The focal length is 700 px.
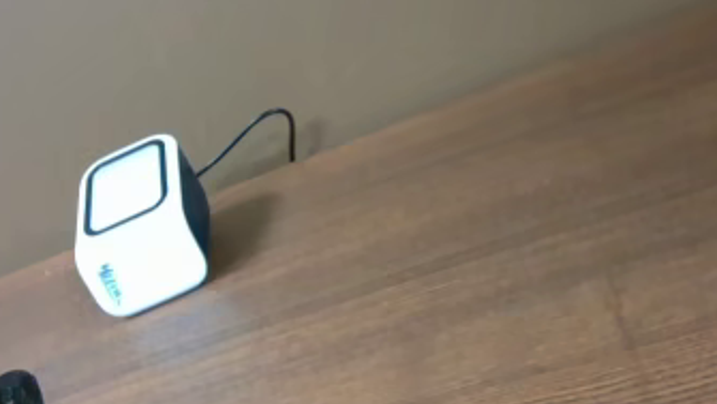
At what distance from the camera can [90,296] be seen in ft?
1.97

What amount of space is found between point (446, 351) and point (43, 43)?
465 mm

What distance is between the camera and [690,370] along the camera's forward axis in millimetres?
295

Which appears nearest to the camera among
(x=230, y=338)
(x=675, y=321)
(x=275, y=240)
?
(x=675, y=321)

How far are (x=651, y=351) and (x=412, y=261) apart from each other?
0.550ft

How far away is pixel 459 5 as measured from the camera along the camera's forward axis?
59.3 centimetres

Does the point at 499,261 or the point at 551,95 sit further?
the point at 551,95

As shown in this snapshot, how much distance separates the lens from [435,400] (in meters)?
0.34

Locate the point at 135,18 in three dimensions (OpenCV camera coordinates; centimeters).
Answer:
(-19.4, -16.2, 60.3)

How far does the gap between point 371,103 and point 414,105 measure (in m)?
0.04

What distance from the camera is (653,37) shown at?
0.56 meters

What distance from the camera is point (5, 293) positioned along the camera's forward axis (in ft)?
2.25

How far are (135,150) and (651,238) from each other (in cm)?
40.2

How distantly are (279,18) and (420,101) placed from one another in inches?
5.85

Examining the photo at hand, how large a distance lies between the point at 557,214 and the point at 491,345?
0.346ft

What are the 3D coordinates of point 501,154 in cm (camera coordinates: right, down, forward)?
(10.6, -3.5, 50.7)

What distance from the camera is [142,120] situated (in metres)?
0.65

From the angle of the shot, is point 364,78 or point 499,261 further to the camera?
point 364,78

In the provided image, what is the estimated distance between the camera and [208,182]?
68.4cm

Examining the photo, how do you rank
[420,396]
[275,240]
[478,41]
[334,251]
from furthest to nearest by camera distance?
[478,41], [275,240], [334,251], [420,396]

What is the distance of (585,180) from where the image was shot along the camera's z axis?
0.44 meters

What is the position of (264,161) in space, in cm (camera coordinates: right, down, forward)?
(-8.9, -4.0, 67.1)
